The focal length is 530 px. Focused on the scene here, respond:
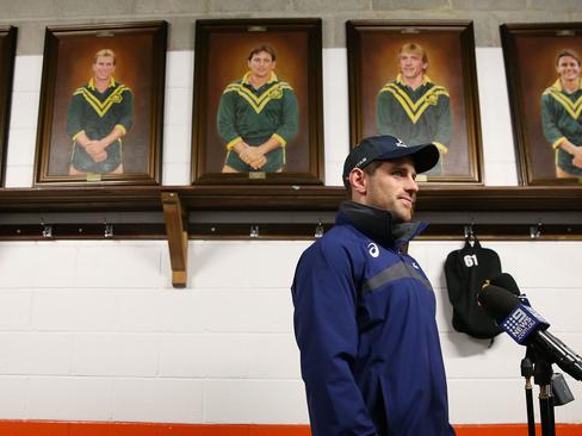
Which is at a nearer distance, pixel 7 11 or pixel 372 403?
pixel 372 403

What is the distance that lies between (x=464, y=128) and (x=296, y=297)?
1.66 m

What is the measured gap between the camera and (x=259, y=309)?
249 centimetres

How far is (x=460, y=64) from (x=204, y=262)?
5.44 feet

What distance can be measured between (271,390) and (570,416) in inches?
52.8

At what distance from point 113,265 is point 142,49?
1.15 m

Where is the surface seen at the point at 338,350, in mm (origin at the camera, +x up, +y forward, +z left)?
(-310, 1241, -109)

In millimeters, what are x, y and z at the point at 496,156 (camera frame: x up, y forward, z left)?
(307, 2703, -1026)

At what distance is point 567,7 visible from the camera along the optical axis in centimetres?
292

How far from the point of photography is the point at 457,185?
2590 mm

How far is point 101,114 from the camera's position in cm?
268

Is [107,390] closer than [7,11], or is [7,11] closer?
[107,390]

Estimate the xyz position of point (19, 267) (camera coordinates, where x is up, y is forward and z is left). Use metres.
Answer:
(-0.24, 2.53, 1.33)

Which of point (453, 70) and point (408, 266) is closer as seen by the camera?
point (408, 266)

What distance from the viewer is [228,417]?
237cm

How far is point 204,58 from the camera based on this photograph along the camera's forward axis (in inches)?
108

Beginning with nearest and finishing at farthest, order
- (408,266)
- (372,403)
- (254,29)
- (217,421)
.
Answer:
(372,403)
(408,266)
(217,421)
(254,29)

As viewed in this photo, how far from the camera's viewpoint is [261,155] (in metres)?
2.62

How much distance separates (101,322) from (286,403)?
944 millimetres

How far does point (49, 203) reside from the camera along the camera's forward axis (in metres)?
2.46

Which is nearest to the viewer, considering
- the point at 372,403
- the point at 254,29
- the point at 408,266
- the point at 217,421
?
the point at 372,403

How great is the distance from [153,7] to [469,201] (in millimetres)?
1940

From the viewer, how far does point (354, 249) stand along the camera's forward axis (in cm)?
143
